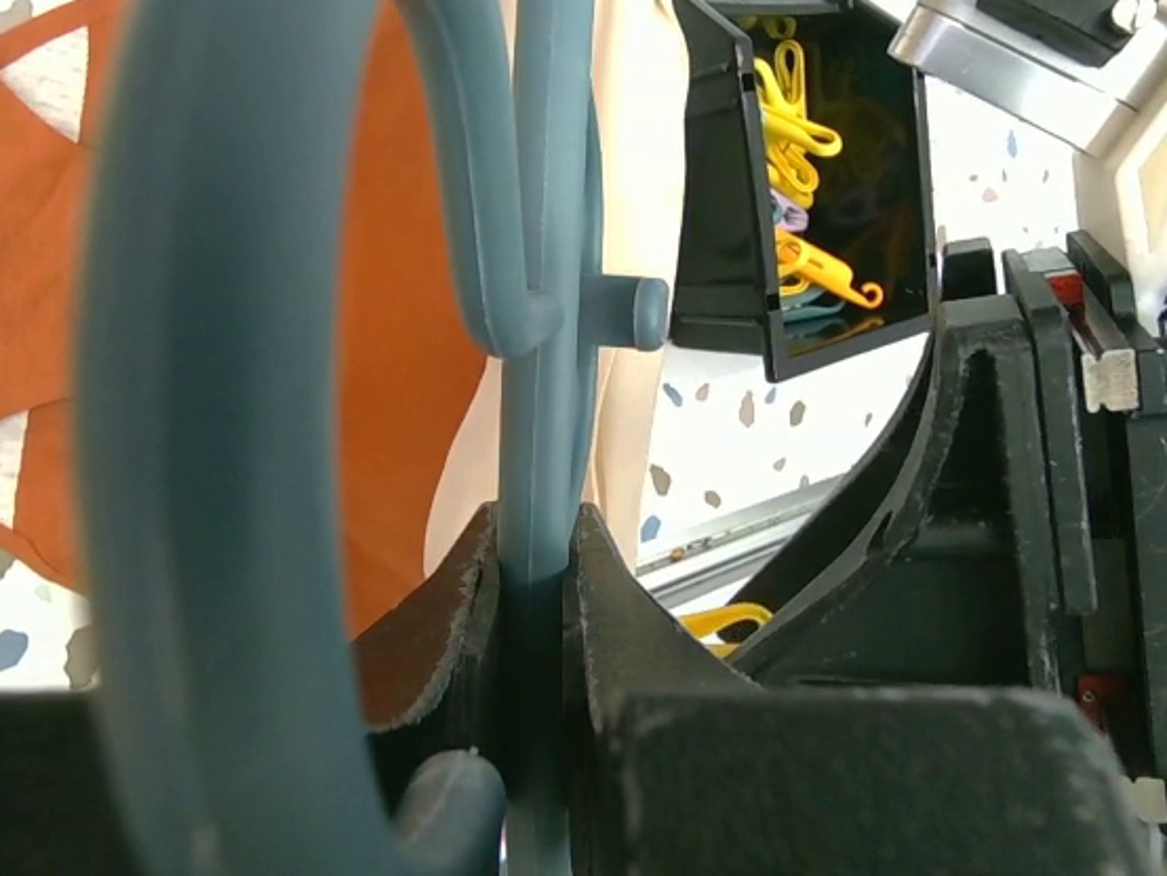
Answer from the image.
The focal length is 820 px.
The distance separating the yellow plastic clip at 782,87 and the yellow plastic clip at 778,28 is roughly 29 millimetres.
